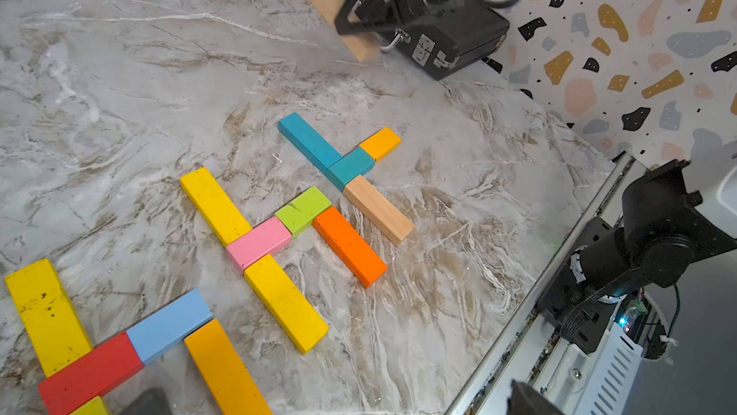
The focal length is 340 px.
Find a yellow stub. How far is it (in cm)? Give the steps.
Location: (45, 307)
Endpoints: (24, 268), (70, 363)
Size in pixels = √((70 - 24)² + (363 - 268)²) = 106 px
Physical size ≈ 8.6 cm
Distance = focal length × physical size / size in pixels = 340 × 8.6 / 106 = 27.6 cm
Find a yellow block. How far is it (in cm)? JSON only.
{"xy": [237, 394], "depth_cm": 26.4}
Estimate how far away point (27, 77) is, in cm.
39.1
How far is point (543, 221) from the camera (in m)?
0.468
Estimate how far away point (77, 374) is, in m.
0.247
